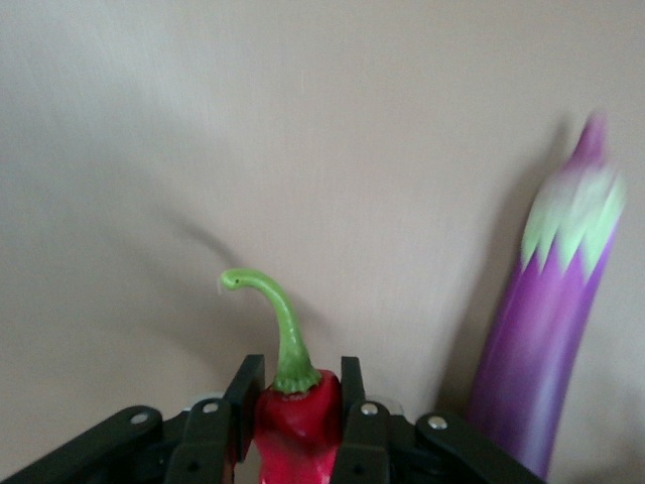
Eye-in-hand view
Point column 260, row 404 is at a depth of 13 cm.
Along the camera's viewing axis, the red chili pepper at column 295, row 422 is 13 cm out.
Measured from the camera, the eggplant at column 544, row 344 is 17 cm away.
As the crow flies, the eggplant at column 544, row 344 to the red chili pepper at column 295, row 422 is 12 cm.
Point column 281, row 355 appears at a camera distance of 14 cm.
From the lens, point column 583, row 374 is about 20 cm away.
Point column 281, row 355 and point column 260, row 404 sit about 2 cm from each other.
